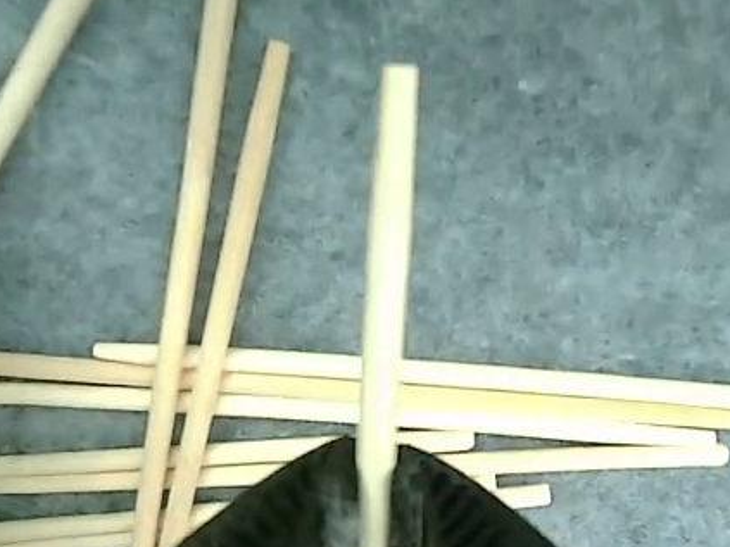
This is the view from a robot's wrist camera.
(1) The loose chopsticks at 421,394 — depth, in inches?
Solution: 7.1
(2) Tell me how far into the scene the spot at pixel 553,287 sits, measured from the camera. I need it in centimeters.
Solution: 17.0
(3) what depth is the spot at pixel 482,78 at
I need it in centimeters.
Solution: 15.5
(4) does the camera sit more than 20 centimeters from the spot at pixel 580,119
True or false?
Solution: False
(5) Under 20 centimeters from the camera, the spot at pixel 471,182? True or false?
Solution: True
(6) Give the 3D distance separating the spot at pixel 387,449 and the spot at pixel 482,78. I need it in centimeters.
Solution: 7.8
